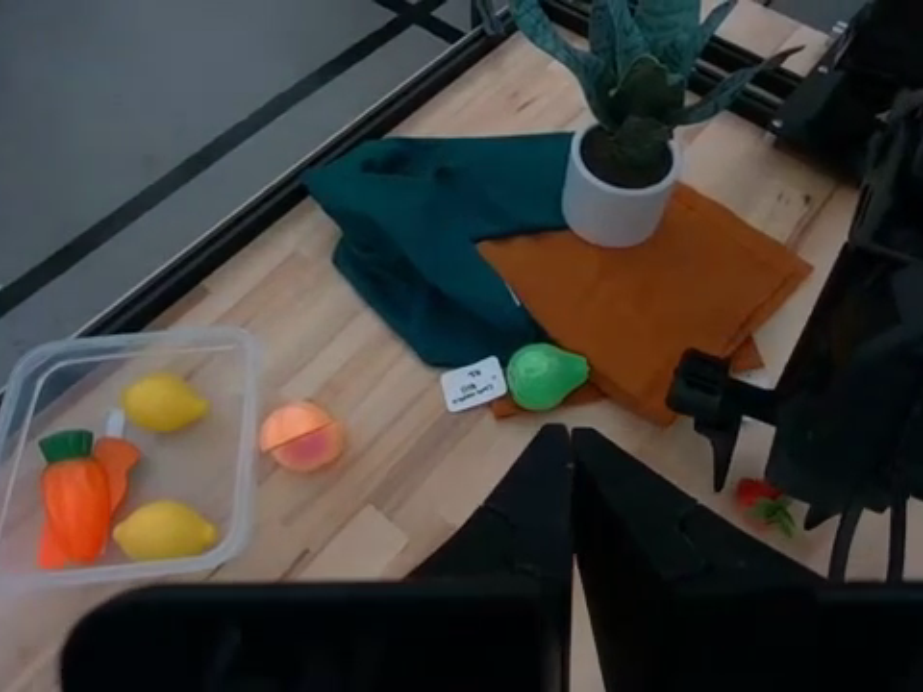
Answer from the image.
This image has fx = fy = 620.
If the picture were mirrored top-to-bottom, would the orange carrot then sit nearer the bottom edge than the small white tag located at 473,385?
no
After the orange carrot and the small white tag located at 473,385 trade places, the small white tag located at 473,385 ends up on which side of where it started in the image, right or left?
left
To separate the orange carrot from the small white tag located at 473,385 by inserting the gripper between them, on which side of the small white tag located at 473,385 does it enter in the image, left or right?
left
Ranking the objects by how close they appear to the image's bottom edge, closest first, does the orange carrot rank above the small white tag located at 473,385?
yes
